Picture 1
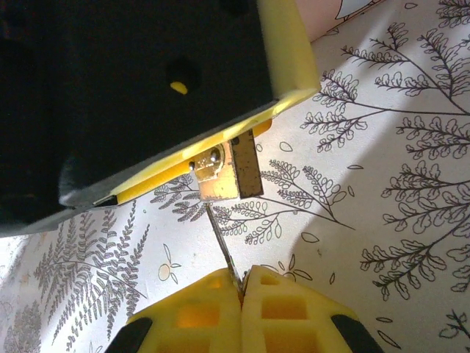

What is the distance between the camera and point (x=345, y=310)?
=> 7cm
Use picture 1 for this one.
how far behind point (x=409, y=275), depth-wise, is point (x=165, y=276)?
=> 6cm
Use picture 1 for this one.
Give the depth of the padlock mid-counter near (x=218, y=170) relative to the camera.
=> 8cm
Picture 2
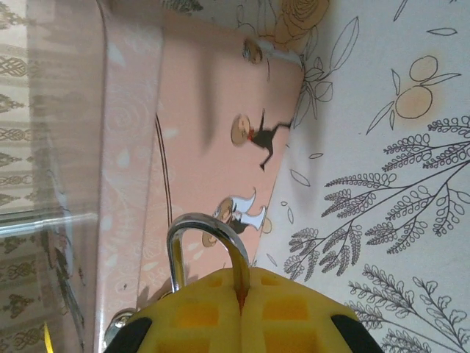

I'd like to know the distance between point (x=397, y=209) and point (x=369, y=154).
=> 2cm
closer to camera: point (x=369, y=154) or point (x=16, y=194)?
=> Point (x=369, y=154)
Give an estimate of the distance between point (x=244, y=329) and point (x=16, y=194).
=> 72cm
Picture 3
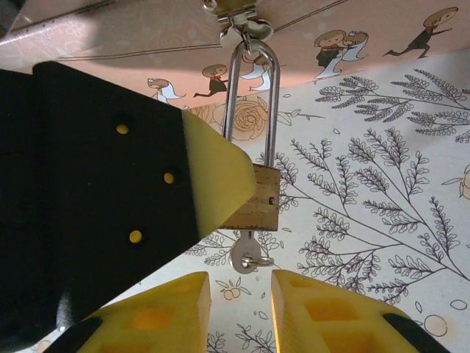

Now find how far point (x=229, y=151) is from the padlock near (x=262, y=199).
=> 3cm
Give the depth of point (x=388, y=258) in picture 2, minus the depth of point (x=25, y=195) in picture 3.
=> 5cm
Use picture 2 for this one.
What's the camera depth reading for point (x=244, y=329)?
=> 6cm
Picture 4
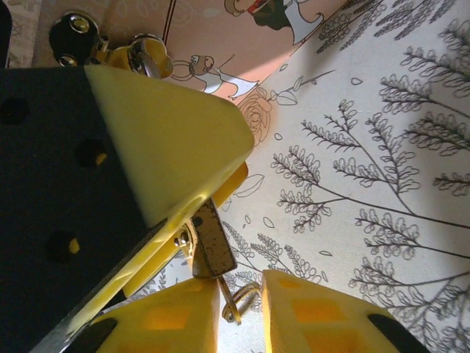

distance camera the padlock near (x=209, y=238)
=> 7cm
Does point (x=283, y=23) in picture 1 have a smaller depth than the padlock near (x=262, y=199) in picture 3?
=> Yes
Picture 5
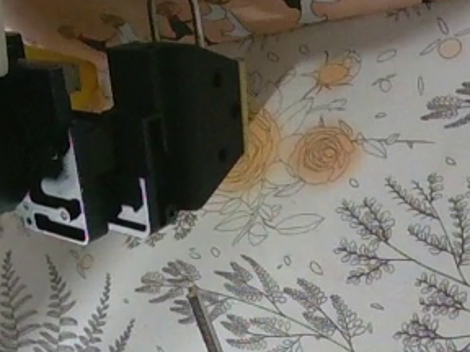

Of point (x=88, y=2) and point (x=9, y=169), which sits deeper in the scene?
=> Point (x=88, y=2)
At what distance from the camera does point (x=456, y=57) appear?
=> 25cm
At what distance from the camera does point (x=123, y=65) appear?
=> 21cm
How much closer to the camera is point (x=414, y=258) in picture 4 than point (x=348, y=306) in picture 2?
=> 4cm
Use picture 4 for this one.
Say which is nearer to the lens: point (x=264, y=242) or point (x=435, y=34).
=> Point (x=435, y=34)
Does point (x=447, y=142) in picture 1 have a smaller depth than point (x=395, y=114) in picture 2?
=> Yes
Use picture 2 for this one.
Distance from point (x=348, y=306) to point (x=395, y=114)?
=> 8cm
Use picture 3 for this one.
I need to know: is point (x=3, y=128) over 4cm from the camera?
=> Yes
